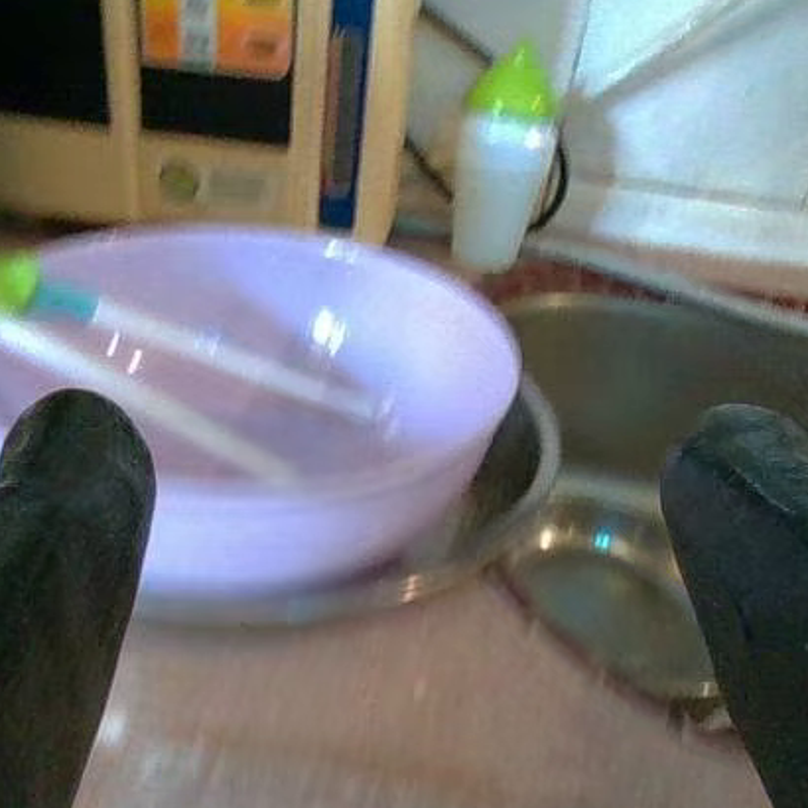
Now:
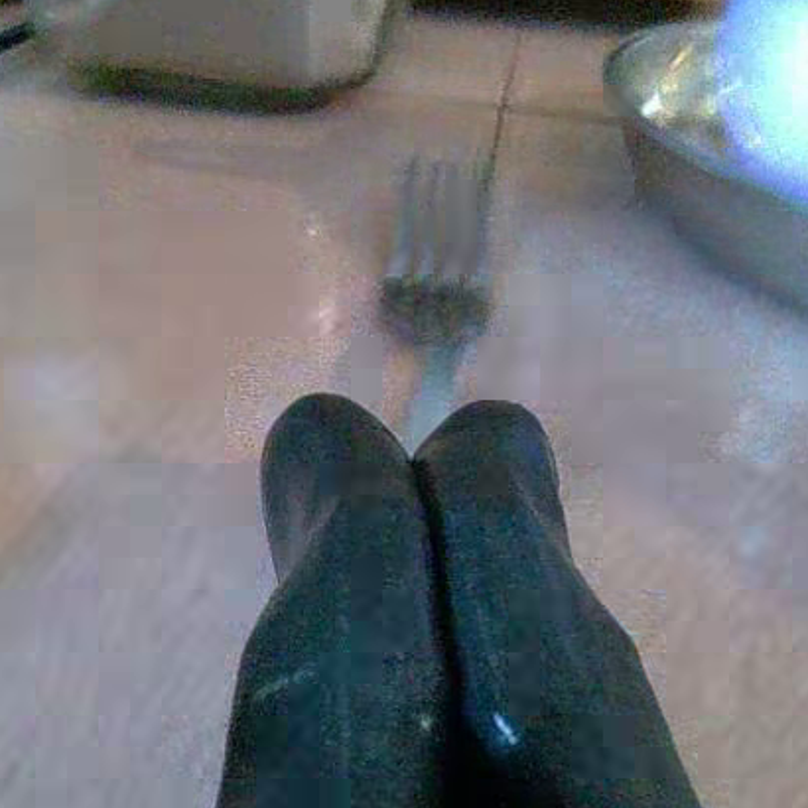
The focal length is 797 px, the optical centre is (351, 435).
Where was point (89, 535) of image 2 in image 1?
out of view
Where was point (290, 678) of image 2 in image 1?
on the gripper
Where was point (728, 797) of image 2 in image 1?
out of view
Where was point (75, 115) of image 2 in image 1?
out of view
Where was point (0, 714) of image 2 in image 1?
out of view
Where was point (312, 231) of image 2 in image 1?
out of view
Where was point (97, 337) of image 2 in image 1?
out of view
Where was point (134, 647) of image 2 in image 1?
out of view
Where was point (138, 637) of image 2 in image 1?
out of view
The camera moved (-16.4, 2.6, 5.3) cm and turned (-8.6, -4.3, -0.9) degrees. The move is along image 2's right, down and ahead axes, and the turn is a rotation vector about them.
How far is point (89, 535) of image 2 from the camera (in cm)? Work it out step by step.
In image 1: out of view, so can't triangulate
Estimated depth ≈ 12.0 cm
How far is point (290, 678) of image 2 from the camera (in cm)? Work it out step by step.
In image 1: it moves with the camera, so can't triangulate
Estimated depth ≈ 5.7 cm
